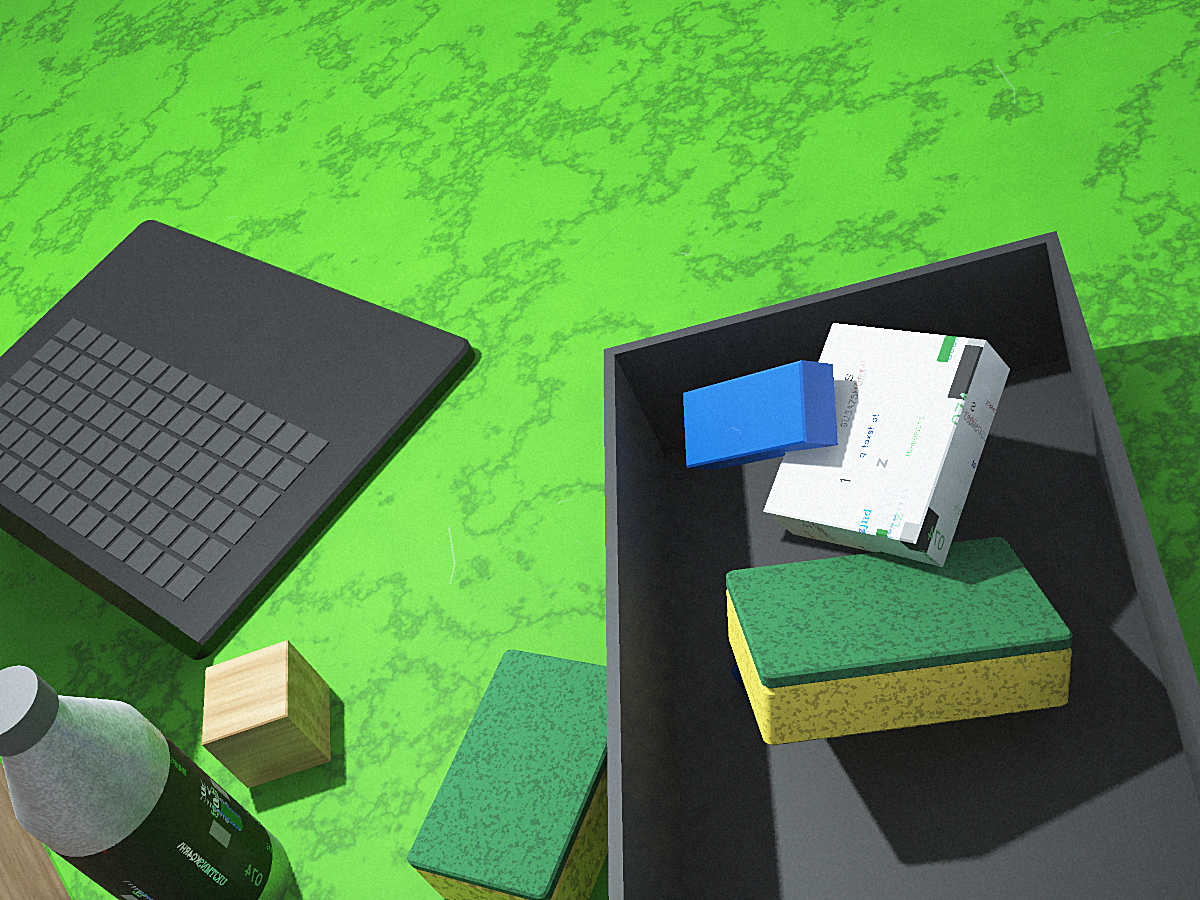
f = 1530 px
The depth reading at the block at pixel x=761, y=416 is 0.613 m.
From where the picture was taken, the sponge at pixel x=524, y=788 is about 0.600 m away.
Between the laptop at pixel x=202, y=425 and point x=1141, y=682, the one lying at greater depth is the laptop at pixel x=202, y=425.
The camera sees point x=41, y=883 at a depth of 1.696 m.
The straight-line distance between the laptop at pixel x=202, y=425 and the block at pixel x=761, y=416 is 0.374 m.
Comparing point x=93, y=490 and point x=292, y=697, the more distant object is point x=93, y=490.
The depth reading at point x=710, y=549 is 0.685 m.
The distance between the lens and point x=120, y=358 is 0.923 m.
